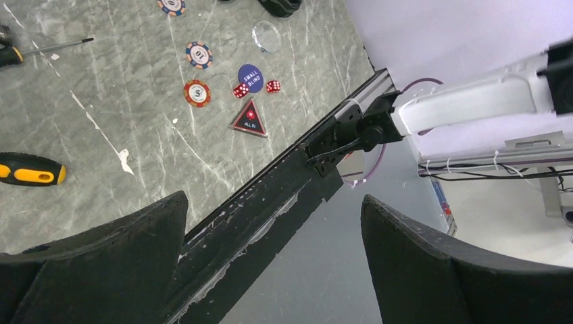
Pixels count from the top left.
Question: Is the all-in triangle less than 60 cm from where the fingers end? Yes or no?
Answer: yes

